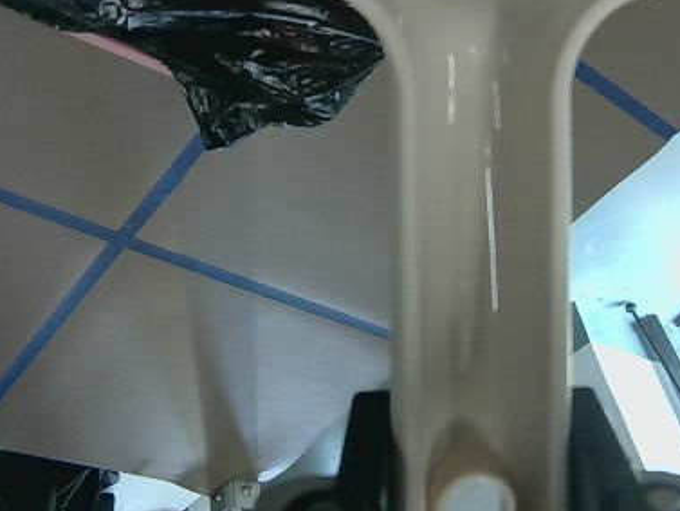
the spot at (354, 504)/the spot at (177, 353) farther from lens:
the spot at (177, 353)
measured depth of the spot at (291, 167):
48.4 cm
the spot at (657, 277) camera depth:
188.8 cm
d_depth(the spot at (69, 121), the spot at (448, 40)):
29.6 cm
depth of the spot at (334, 185):
49.9 cm
the spot at (69, 121) distance from the spot at (657, 277):
168.9 cm
